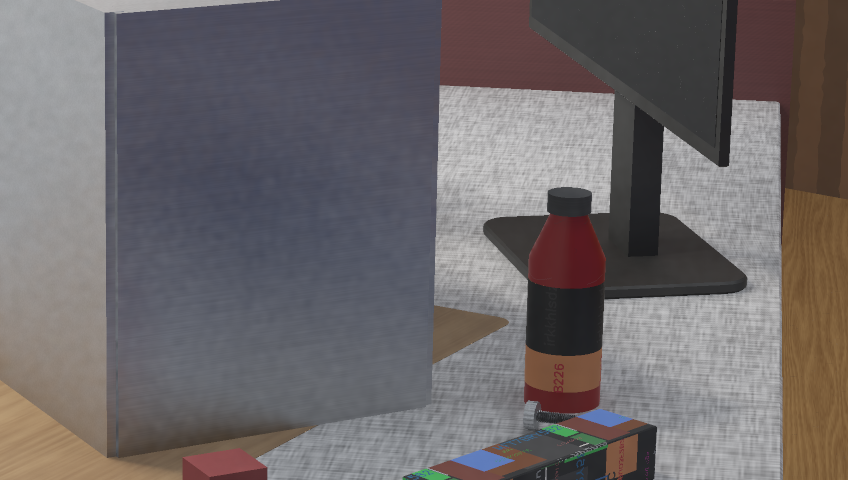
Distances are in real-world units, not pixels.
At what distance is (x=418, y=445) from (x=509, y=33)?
1111 millimetres

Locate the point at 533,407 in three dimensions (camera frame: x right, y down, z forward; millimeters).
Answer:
(73, 111, 1903)

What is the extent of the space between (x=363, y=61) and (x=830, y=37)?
12.749 ft

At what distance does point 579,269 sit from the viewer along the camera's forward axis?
191.9cm

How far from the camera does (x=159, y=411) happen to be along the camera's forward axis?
6.050 ft

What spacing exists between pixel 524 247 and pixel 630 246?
0.087 metres

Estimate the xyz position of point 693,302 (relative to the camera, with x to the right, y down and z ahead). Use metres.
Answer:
(0.208, 0.048, 2.210)

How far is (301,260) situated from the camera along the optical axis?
1871 millimetres

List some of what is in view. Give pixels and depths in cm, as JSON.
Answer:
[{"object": "bottle", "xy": [565, 307], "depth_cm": 192.5}]

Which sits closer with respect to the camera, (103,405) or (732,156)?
(103,405)

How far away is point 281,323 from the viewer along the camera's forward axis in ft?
6.152

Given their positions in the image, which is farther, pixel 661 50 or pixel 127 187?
pixel 661 50

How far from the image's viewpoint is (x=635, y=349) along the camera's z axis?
2089 millimetres

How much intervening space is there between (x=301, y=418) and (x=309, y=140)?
0.190 meters

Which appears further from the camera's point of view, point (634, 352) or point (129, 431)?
point (634, 352)

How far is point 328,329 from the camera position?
1.895 metres

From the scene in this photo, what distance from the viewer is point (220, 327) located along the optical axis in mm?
1852

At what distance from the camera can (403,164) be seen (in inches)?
74.56
